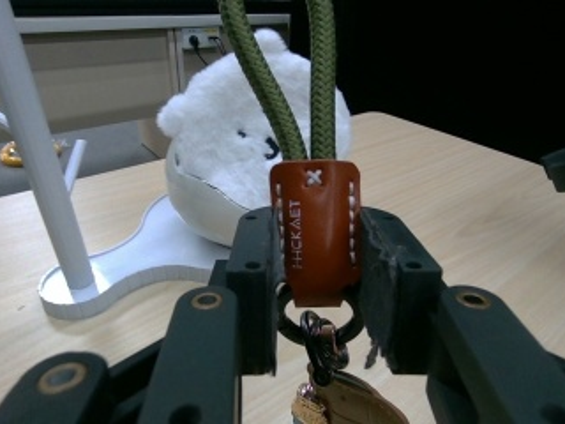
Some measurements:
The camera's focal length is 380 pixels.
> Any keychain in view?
yes
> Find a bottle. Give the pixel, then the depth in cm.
bottle not found
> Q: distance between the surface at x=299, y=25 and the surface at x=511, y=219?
123.3 centimetres
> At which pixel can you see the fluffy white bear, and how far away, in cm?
x=239, y=147, 30.3 centimetres
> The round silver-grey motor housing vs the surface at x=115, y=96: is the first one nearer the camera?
round silver-grey motor housing not visible
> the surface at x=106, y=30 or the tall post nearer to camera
the tall post
